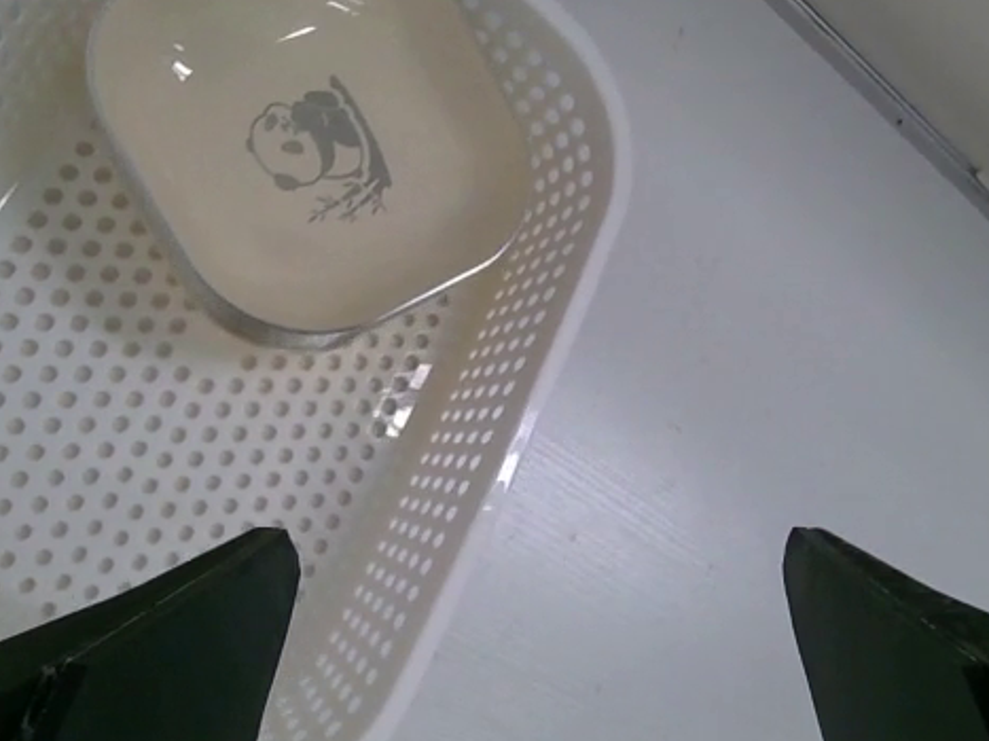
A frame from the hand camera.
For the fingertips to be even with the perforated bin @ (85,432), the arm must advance 13 centimetres.
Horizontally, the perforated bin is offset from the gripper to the left.
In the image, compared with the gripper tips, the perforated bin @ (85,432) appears higher.
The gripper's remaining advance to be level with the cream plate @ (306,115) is 24 centimetres.
